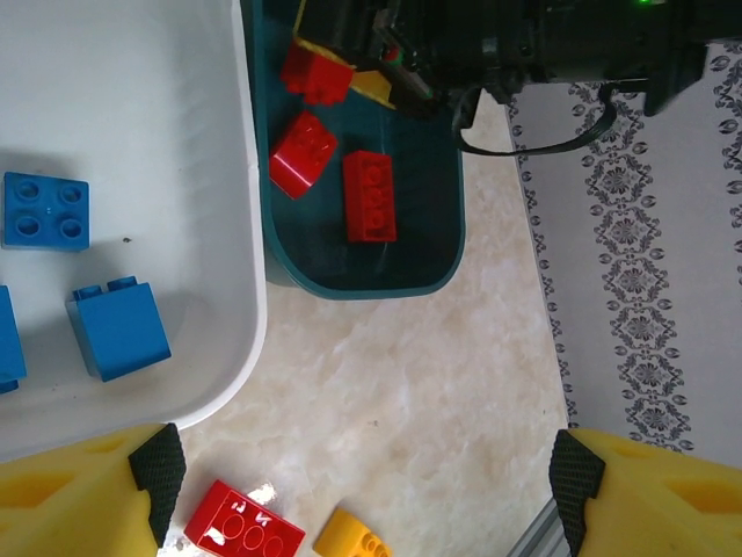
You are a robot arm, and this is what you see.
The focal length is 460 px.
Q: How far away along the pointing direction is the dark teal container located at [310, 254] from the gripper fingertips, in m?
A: About 0.225 meters.
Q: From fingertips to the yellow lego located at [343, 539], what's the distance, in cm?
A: About 25.7 centimeters.
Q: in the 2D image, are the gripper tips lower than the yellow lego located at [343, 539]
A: No.
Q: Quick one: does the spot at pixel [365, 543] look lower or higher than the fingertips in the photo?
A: Lower.
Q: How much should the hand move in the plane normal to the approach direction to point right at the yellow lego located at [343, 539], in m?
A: Left 0.015 meters / down 0.220 meters.
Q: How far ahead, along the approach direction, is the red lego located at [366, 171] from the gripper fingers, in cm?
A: About 26.3 centimeters.
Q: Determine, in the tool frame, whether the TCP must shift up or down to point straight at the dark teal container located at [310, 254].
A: Down.
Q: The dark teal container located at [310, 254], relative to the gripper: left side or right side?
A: Left.
